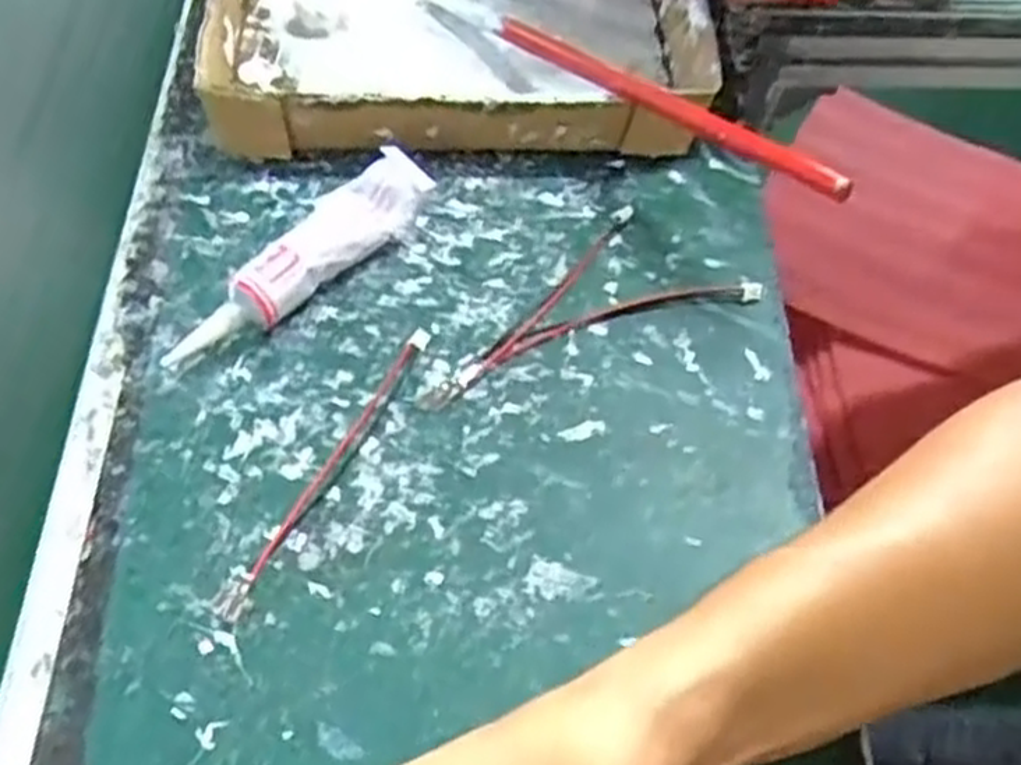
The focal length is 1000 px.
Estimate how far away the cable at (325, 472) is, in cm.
37.8
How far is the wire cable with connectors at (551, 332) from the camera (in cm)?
42.2
